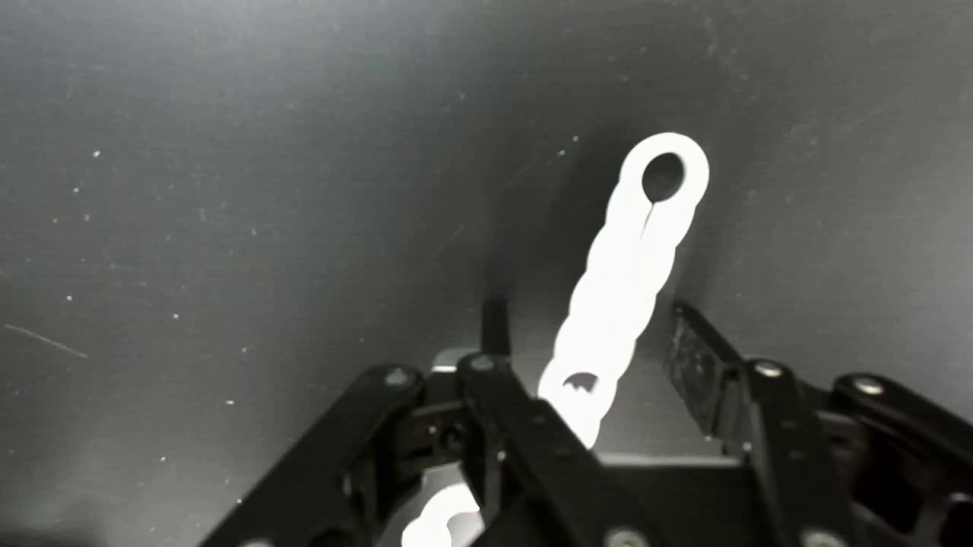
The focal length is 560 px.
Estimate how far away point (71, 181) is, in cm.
15.9
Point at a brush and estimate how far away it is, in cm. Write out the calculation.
Pixel: (616, 296)
Endpoints: (585, 269), (656, 299)
Size in pixels = √((656 − 585)² + (299 − 269)²) = 77 px
Actual size ≈ 2.3 cm
Distance = focal length × actual size ÷ size in pixels = 560 × 2.3 ÷ 77 = 16.7 cm
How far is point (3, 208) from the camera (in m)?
0.16
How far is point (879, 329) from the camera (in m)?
0.18
